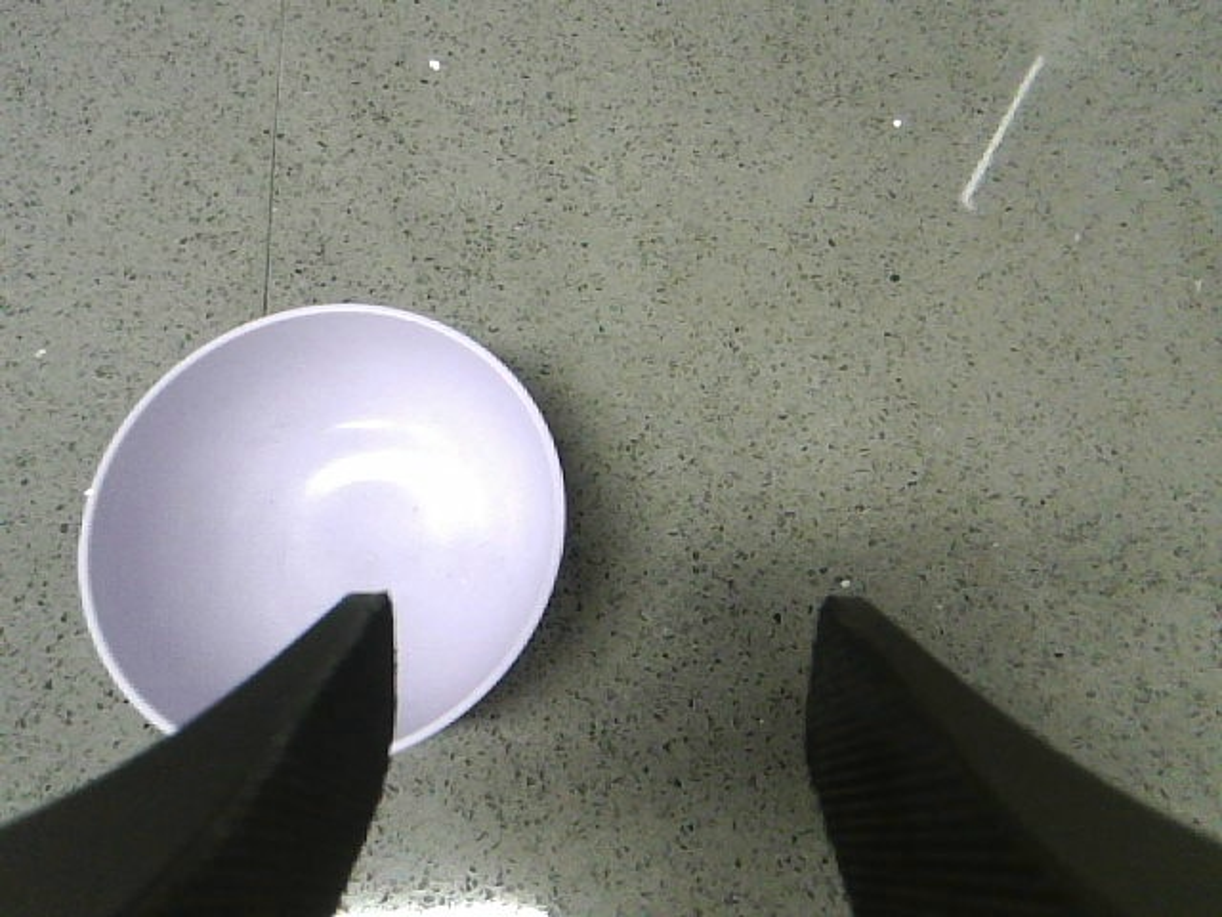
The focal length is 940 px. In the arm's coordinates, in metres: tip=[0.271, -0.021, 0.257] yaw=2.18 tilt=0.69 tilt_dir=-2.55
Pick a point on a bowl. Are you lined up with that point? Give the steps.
Bowl: at (337, 449)
Going straight down, the gripper lands at: (588, 709)
Offset right in the picture ≈ -0.085 m
Offset up in the picture ≈ 0.081 m
Picture right, in the arm's axes = (cos(yaw), sin(yaw)) = (cos(2.18), sin(2.18)) = (-0.572, 0.820)
Picture up, in the arm's axes = (-sin(yaw), cos(yaw)) = (-0.820, -0.572)
Move = offset right × picture right + offset up × picture up = -0.085 × (-0.572, 0.820) + 0.081 × (-0.820, -0.572) = (-0.018, -0.116) m
Goal = tip + move = (0.271, -0.021) + (-0.018, -0.116) = (0.253, -0.137) m
Distance to move = √((-0.018)² + (-0.116)²) = 0.117 m
Lined up (within 0.02 m)? 0.117 ≥ 0.02, so no
